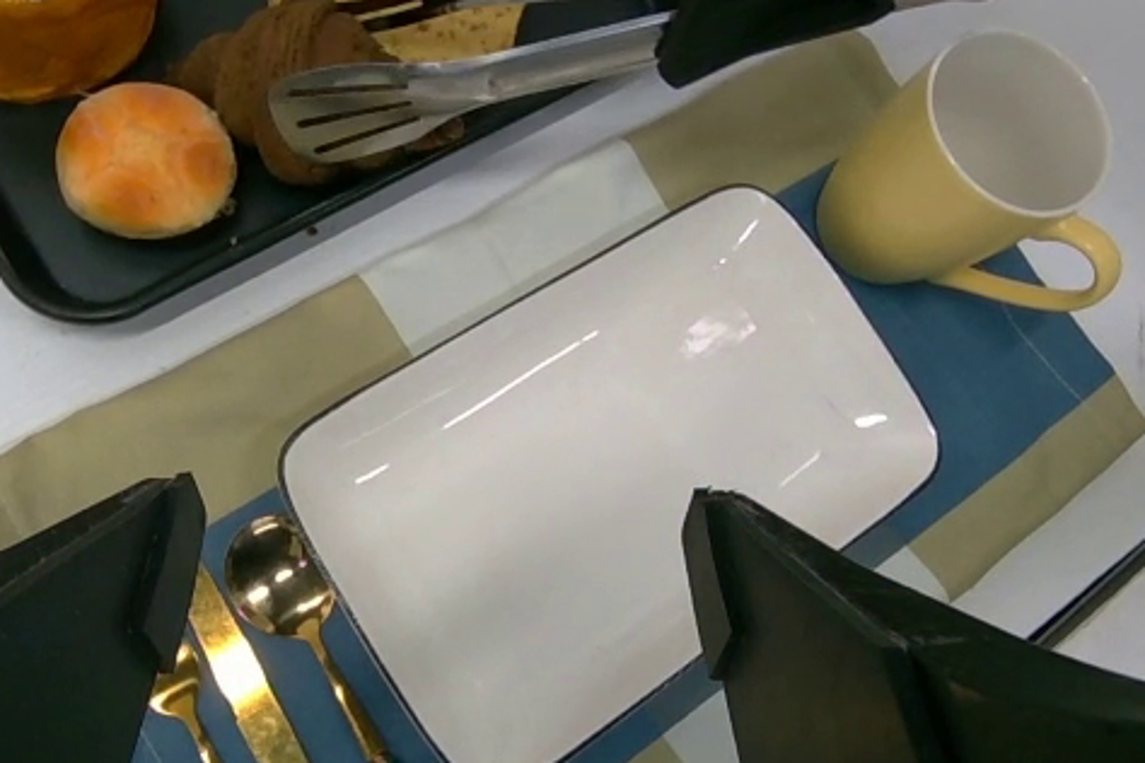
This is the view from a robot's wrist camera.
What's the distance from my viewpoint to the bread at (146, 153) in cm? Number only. 35.8
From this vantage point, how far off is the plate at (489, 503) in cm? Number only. 36.6
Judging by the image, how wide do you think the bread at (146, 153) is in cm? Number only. 6.7
